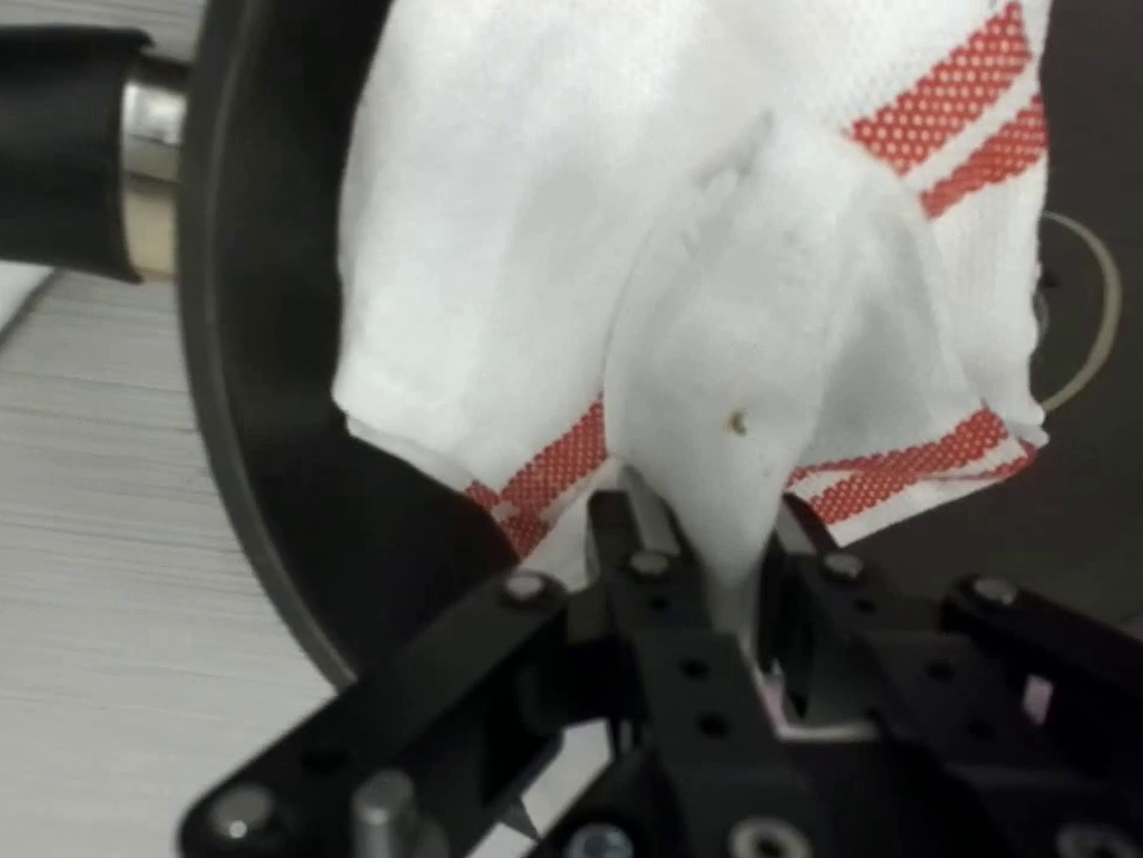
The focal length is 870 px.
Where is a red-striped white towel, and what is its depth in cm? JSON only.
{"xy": [691, 212], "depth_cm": 14.5}
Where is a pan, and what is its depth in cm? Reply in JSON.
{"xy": [2, 144], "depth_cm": 13.6}
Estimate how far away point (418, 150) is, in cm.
15.0
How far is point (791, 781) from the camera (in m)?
0.080
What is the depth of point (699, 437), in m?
0.144
